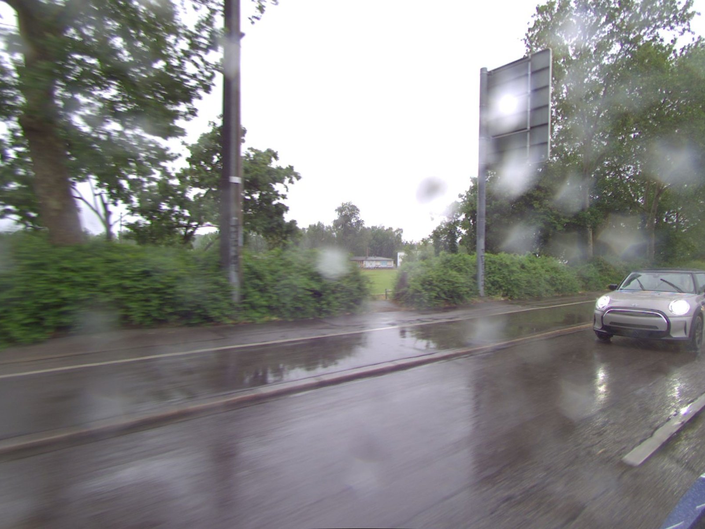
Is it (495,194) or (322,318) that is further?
(495,194)

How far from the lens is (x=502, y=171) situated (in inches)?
939

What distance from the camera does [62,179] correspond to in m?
7.69

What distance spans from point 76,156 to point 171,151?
2020mm

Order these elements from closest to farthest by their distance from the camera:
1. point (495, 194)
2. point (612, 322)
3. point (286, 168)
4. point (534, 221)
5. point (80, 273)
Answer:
point (80, 273)
point (612, 322)
point (286, 168)
point (534, 221)
point (495, 194)

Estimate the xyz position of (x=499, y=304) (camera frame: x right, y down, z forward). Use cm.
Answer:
(463, 121, 1363)

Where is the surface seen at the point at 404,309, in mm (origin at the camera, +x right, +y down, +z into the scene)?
(1448, 1204, 12147)

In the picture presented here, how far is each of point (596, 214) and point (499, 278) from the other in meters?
11.6

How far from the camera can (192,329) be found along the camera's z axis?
26.6ft

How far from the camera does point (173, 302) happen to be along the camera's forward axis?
26.6ft

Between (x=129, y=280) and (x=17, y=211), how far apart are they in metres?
4.54

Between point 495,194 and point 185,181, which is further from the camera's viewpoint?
point 495,194

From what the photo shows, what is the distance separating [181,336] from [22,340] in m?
2.16

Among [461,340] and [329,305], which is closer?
[329,305]

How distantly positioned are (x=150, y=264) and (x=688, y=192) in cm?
4033

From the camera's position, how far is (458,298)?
554 inches

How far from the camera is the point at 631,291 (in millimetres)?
8425

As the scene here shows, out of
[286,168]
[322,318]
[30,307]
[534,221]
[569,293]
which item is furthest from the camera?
[534,221]

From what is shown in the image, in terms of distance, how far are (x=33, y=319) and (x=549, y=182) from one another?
23388 mm

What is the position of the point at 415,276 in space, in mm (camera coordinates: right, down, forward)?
(2026, 370, 13921)

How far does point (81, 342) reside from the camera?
6.79m

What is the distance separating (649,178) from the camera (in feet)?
112

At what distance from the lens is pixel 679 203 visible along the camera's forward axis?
3560 cm
